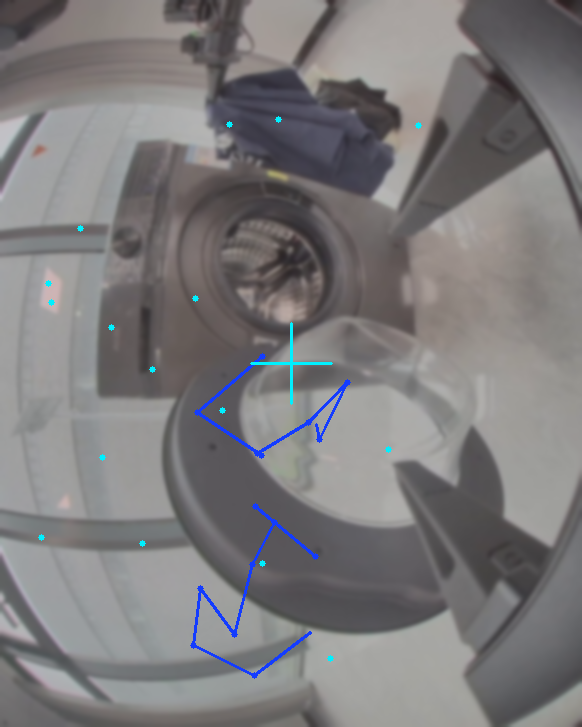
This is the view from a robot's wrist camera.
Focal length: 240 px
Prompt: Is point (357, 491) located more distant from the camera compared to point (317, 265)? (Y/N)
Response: N

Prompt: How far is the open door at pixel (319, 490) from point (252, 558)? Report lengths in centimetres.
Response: Around 8.3 cm, point to point.

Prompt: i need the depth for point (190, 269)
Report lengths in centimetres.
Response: It's 42.3 cm away.

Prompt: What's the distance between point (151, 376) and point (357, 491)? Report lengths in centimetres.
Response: 37.7 cm or so.

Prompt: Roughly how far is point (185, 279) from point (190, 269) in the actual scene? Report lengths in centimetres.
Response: I get 2.5 cm.

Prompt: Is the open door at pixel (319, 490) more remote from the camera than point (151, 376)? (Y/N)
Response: N

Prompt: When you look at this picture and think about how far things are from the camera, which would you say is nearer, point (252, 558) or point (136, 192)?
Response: Point (252, 558) is closer to the camera.

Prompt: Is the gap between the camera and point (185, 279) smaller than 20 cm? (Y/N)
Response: N

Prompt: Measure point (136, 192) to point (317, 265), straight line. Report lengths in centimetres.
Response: It comes to 48.0 cm.

